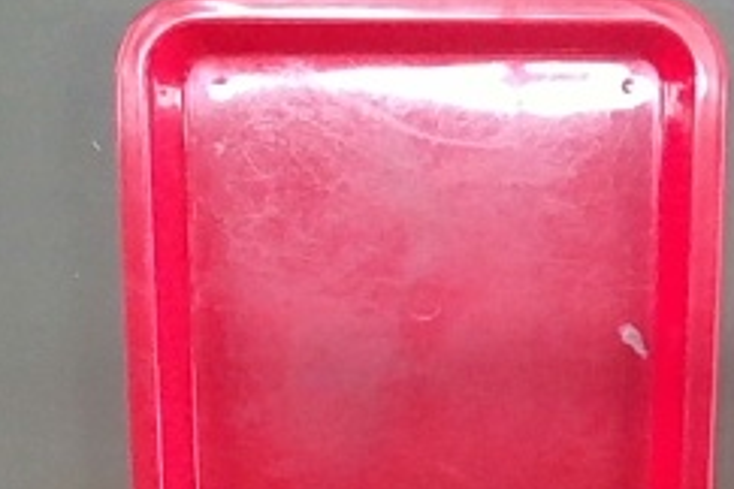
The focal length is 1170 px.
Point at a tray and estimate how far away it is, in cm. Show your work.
Location: (421, 218)
Endpoints: (131, 353), (714, 358)
Span in the image = √((714 - 131)² + (358 - 353)²) = 583 px
Real span ≈ 26.3 cm
Depth = focal length · real span / span in the image = 1170 · 26.3 / 583 = 52.8 cm
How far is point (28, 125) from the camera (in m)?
0.539
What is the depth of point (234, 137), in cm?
53.8
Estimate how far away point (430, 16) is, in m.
0.504
